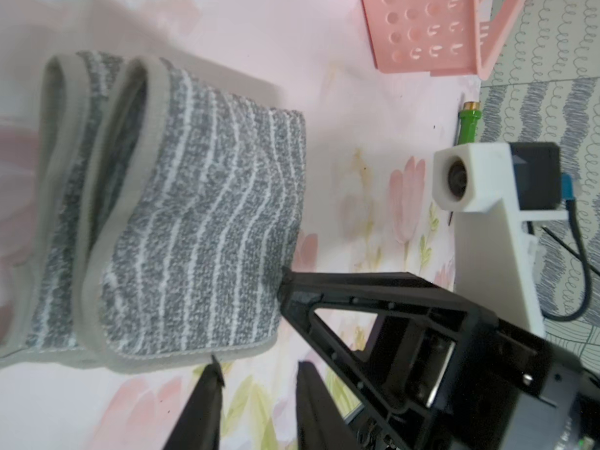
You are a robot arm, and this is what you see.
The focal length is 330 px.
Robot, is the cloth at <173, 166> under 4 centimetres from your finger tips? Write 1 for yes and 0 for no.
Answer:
0
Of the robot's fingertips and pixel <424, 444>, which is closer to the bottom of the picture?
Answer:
pixel <424, 444>
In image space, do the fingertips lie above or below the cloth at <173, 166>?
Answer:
below
